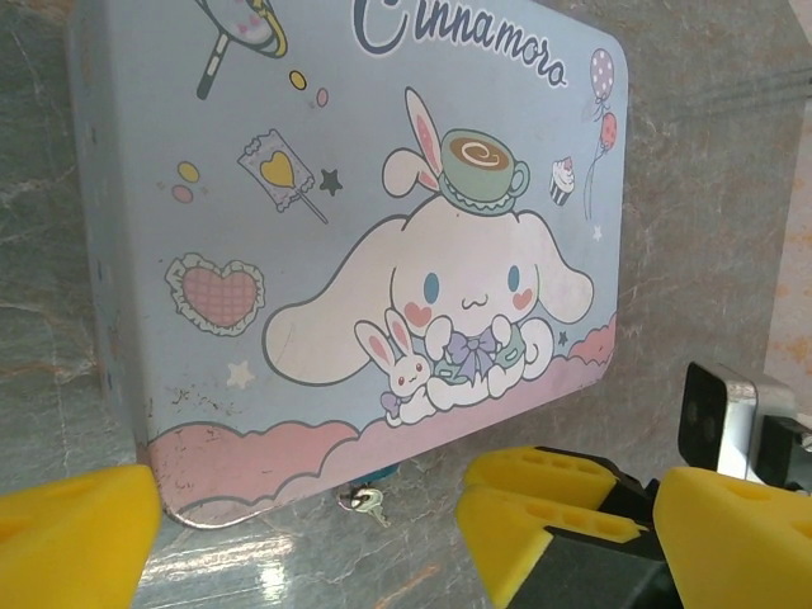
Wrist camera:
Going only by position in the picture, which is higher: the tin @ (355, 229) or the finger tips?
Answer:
the tin @ (355, 229)
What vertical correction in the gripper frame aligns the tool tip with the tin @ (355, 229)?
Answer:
up by 37 mm
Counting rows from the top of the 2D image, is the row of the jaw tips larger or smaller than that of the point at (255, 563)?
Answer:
smaller
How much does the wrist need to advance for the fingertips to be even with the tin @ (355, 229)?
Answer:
44 mm
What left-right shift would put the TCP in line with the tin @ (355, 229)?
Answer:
left by 12 mm
